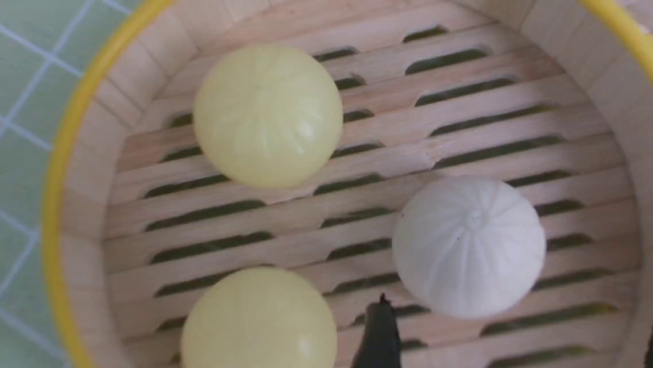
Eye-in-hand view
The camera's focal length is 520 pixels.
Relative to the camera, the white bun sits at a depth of 16.5 centimetres.
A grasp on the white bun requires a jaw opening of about 5.0 centimetres.
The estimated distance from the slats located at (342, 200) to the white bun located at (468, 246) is 6.3 centimetres.
